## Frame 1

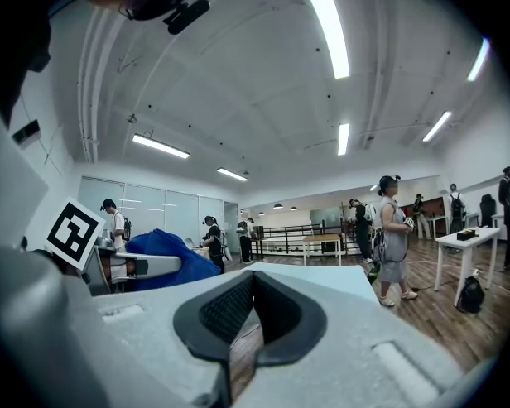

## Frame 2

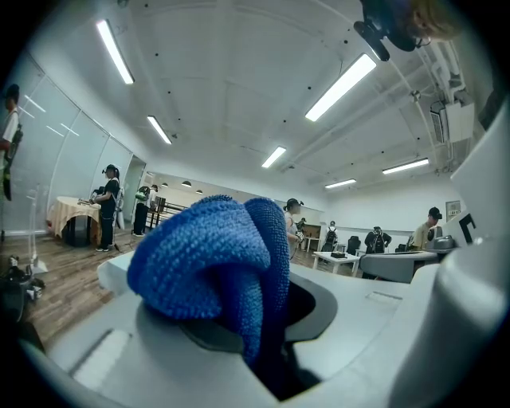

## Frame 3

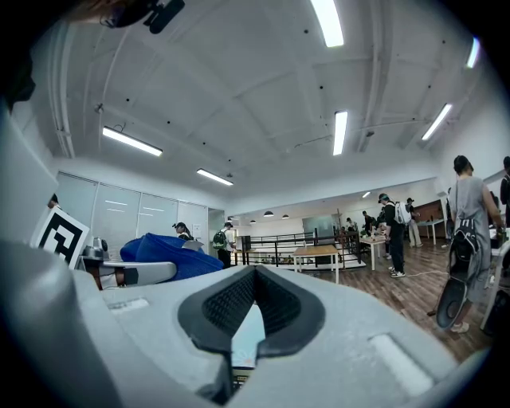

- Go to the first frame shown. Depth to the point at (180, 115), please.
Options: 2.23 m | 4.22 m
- 2.23 m
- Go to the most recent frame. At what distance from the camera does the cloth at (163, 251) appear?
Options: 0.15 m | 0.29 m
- 0.15 m
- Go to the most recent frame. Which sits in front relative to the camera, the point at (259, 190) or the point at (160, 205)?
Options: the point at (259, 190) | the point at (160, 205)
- the point at (160, 205)
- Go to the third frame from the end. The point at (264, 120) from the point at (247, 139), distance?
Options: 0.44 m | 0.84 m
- 0.84 m
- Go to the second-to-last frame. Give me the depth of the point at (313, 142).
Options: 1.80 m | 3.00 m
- 3.00 m
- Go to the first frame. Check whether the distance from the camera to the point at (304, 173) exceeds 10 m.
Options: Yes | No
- No
